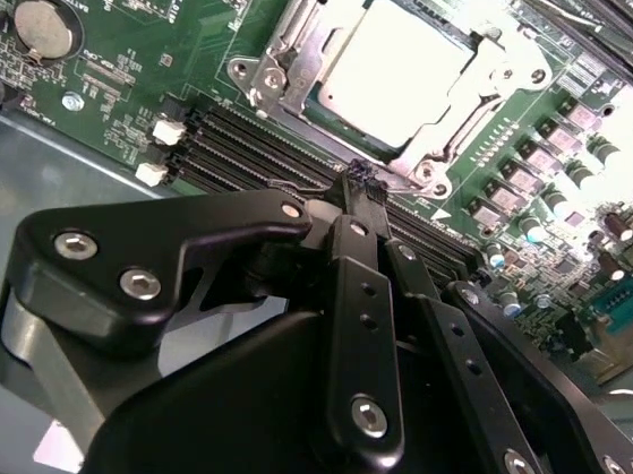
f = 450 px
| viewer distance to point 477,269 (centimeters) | 20 |
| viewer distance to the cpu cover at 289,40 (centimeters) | 15 |
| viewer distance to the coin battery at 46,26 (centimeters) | 16 |
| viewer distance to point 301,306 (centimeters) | 11 |
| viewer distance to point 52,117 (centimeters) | 18 |
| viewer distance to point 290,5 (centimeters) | 15 |
